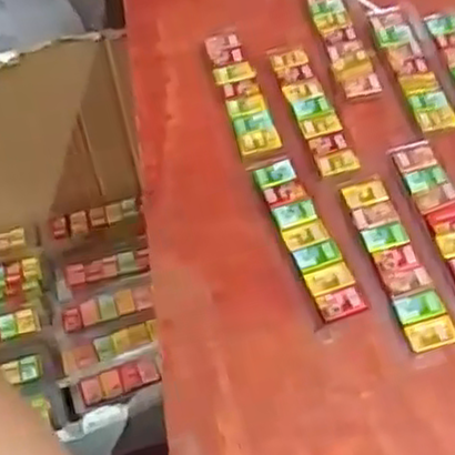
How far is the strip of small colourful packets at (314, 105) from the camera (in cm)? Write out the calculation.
Edges: (284, 50), (344, 176)
True size ≈ 9.1 cm
Size in pixels = √((344 − 284)² + (176 − 50)²) = 140 px
Focal length ≈ 810 px
Depth = focal length × true size ÷ size in pixels = 810 × 9.1 ÷ 140 = 52.6 cm
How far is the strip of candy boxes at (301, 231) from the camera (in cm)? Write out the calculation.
Edges: (267, 161), (349, 318)
True size ≈ 10.2 cm
Size in pixels = √((349 − 267)² + (318 − 161)²) = 177 px
Depth = focal length × true size ÷ size in pixels = 810 × 10.2 ÷ 177 = 46.7 cm
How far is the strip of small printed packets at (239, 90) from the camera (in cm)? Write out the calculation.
Edges: (220, 33), (266, 160)
True size ≈ 9.0 cm
Size in pixels = √((266 − 220)² + (160 − 33)²) = 135 px
Depth = focal length × true size ÷ size in pixels = 810 × 9.0 ÷ 135 = 54.0 cm
